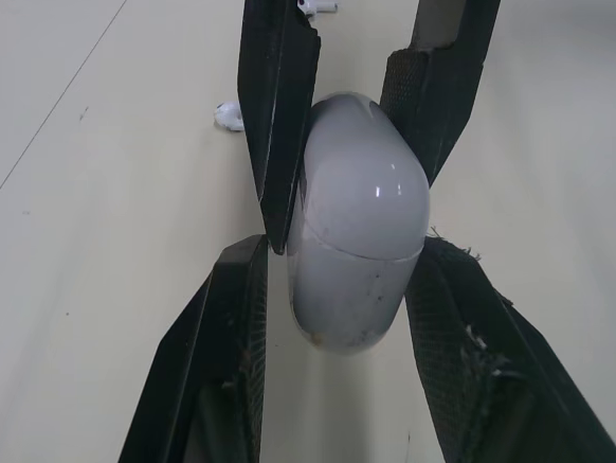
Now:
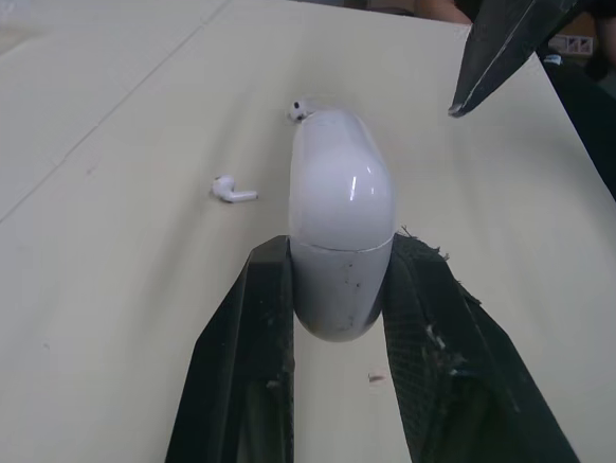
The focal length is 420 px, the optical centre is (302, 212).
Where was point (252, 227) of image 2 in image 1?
hidden
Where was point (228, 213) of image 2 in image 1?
[235, 143]
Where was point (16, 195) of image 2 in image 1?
[13, 156]
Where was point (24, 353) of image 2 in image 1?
[49, 326]
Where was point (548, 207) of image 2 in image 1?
out of view
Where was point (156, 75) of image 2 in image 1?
out of view
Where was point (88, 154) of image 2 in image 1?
[79, 97]
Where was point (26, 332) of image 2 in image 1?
[47, 304]
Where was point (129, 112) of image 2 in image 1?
[116, 40]
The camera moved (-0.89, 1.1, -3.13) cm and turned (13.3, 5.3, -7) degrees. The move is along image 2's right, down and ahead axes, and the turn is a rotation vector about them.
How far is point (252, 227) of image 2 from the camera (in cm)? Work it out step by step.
Same point in image 1: hidden, so can't triangulate
Estimated depth ≈ 25.2 cm
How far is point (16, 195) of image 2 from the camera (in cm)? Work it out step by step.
Same point in image 1: (13, 156)
Lens distortion: small
With the camera's turn undone = (13, 156) rotated by (-13.3, -5.3, 7) degrees = (-40, 214)
Disparity in x = -40 - 16 = -56 px
Pixels from centre = -40 - 302 = -342 px
Depth = (focal length · move right - pixels from centre · move ahead) / disparity = (420 · (-0.89) - (-342) · (-3.13)) / (-56) = (-373.8 - 1070.46) / (-56) = -1444.26 / (-56) = 25.8 cm
